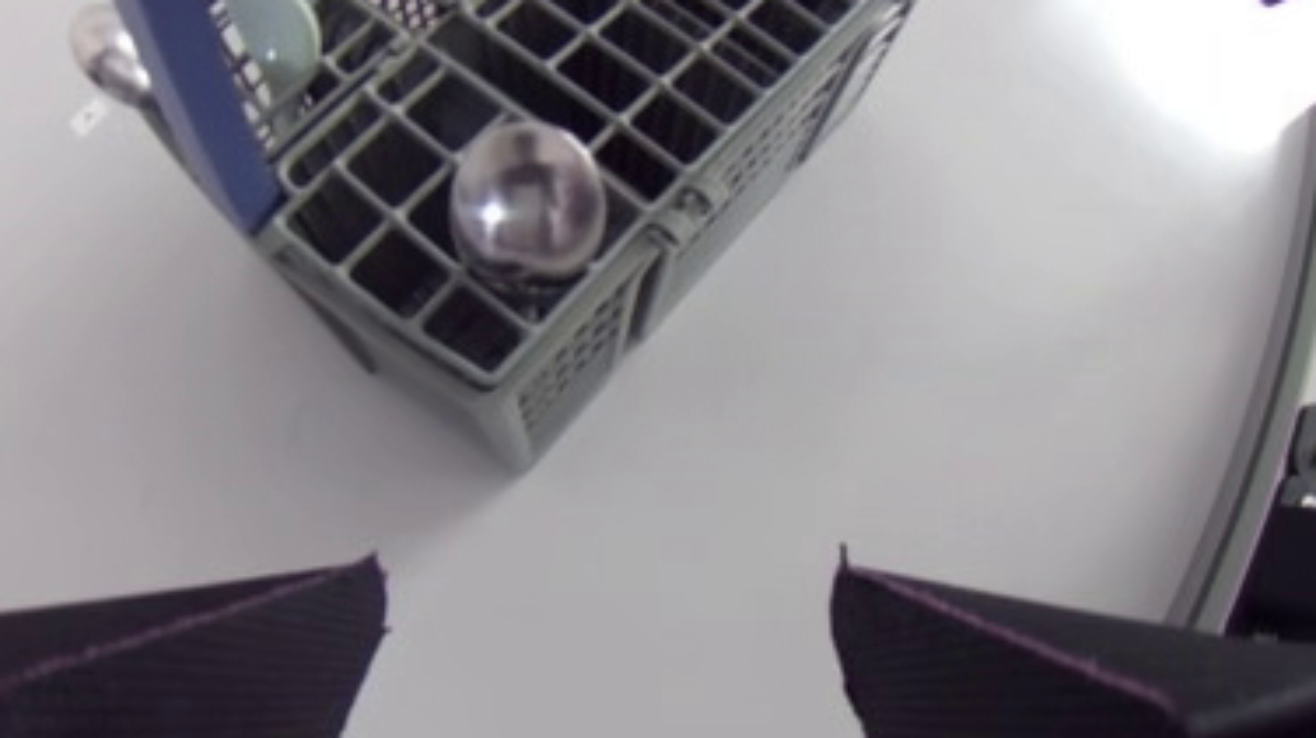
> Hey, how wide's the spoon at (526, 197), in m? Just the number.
0.029
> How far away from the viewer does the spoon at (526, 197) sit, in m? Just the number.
0.137
